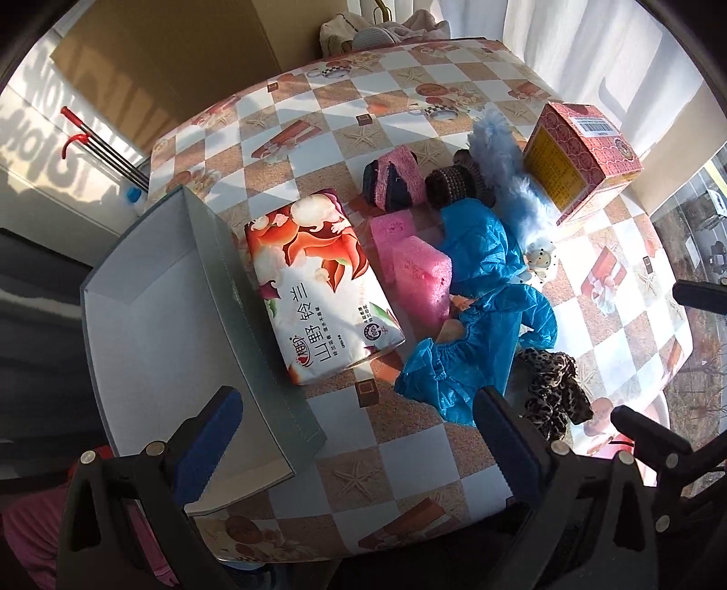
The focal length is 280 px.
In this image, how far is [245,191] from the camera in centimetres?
28.6

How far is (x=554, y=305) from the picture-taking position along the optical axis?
0.714 ft

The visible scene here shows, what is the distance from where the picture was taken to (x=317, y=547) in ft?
0.64

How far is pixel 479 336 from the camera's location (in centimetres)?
18.5

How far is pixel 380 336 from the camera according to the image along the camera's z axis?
0.19 meters

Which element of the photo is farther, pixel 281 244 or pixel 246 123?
pixel 246 123

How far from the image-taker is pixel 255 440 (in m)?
0.23

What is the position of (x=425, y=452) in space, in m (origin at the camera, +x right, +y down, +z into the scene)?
(0.058, 0.120, 0.209)

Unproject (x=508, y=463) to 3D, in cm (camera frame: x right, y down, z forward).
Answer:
(5.1, 5.2, 7.4)

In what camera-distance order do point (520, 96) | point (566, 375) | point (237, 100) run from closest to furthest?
point (566, 375) → point (520, 96) → point (237, 100)

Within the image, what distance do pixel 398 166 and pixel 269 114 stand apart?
8.94 inches

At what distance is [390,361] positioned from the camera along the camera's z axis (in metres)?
0.23

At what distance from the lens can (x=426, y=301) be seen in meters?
0.20

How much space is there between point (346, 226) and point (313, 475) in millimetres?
216

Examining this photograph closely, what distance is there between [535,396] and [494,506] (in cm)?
10.9

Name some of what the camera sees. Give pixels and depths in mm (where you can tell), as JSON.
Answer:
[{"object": "red-and-yellow carton", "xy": [581, 154]}, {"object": "flowered tissue pack", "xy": [317, 290], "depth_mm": 199}, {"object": "checked cloth", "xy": [409, 454], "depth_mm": 211}, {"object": "leopard scrunchie", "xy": [551, 390], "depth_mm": 189}, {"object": "open grey box", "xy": [164, 317], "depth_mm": 270}]

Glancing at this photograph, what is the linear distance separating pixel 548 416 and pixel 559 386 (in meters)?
0.03

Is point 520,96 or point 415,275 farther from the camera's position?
point 520,96
